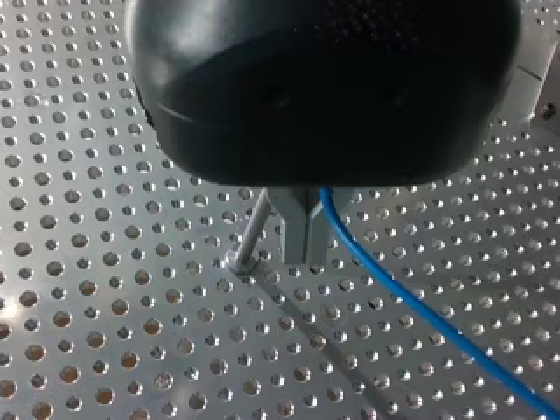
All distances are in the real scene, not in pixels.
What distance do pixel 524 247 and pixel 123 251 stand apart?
0.840 ft

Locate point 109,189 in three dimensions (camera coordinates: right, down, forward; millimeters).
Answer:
(-99, -12, 306)

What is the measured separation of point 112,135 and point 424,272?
0.692ft

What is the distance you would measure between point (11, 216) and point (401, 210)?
0.233 meters

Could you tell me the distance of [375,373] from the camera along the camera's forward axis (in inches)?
11.42

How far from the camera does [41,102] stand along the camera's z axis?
1.065 feet

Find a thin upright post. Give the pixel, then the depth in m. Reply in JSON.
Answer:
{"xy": [252, 230], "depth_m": 0.267}

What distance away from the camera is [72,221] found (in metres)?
0.294

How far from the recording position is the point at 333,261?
31.8cm

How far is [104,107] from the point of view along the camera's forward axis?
333 mm

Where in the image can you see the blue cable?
(413, 303)

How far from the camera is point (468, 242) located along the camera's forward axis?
0.347m

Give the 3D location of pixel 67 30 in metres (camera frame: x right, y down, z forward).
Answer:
(-0.142, -0.120, 0.357)

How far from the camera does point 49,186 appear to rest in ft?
0.979

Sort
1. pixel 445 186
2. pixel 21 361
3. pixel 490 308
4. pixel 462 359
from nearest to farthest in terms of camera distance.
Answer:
1. pixel 21 361
2. pixel 462 359
3. pixel 490 308
4. pixel 445 186

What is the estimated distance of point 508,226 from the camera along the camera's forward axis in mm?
362

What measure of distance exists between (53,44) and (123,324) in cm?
19.6

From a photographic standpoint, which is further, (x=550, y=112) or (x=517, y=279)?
(x=550, y=112)

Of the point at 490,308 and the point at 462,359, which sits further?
the point at 490,308
